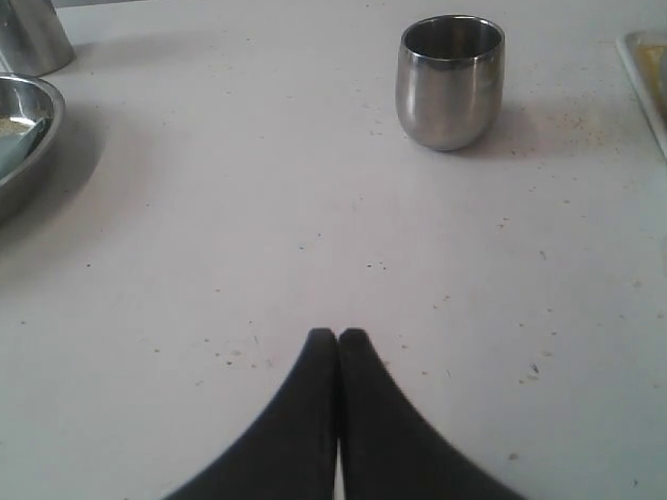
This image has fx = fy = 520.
**Question:** Tell me the distance from the viewpoint to the point at (245, 215). Give it in millimetres.
**Answer:** 345 mm

**Question:** Need the closer of the point at (191, 163) and the point at (19, 371) to the camera.
**Answer:** the point at (19, 371)

**Question:** How far is the point at (617, 383) from me, looking through this camera? Give it in millimetres.
**Answer:** 241 mm

**Question:** How long would a straight line from the point at (427, 38) to the point at (19, 371) be? Give it in millimetres.
**Answer:** 320 mm

**Question:** What's the distance to the point at (370, 426) from the camera position? Give it in millimetres.
**Answer:** 78 mm

